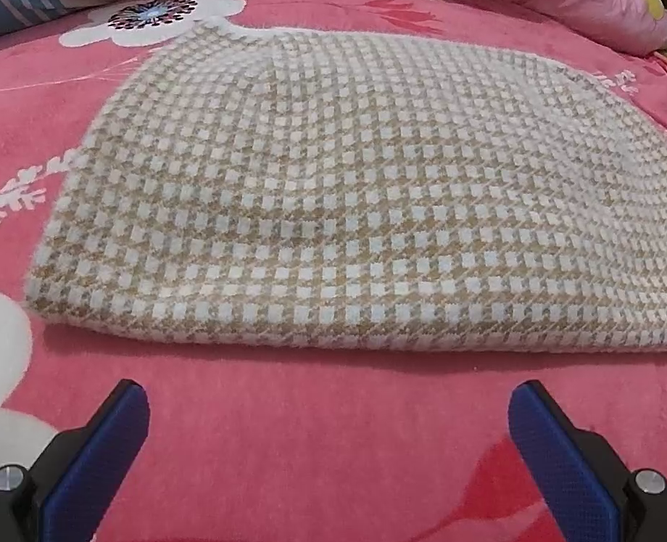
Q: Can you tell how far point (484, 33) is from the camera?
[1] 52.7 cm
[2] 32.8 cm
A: [1] 52.7 cm
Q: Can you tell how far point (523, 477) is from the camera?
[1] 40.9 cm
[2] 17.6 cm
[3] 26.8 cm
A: [2] 17.6 cm
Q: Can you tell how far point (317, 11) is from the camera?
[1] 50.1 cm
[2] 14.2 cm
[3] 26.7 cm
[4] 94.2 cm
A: [1] 50.1 cm
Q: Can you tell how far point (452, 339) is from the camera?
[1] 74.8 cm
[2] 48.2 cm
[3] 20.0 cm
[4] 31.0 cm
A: [3] 20.0 cm
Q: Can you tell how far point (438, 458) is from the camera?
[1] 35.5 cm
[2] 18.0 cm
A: [2] 18.0 cm
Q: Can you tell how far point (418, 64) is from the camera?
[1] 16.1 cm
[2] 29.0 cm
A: [2] 29.0 cm
